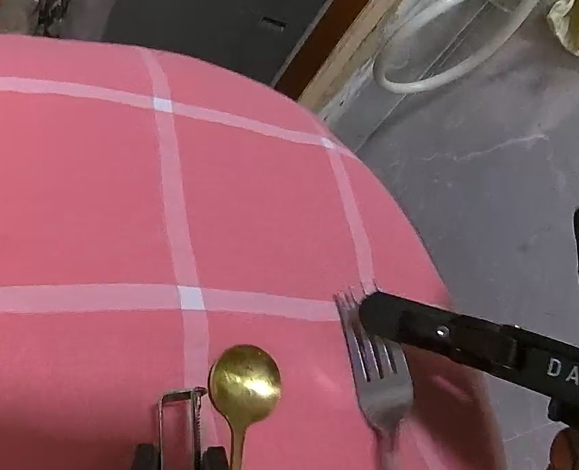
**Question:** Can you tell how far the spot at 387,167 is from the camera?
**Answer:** 0.801 metres

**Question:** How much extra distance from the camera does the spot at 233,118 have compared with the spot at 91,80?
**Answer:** 0.039 metres

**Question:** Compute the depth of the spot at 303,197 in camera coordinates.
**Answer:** 0.216 metres

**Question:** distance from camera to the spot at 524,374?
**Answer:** 0.123 metres

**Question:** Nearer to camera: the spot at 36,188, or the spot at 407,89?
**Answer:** the spot at 36,188

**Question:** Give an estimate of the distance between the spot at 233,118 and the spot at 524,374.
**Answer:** 0.179 metres

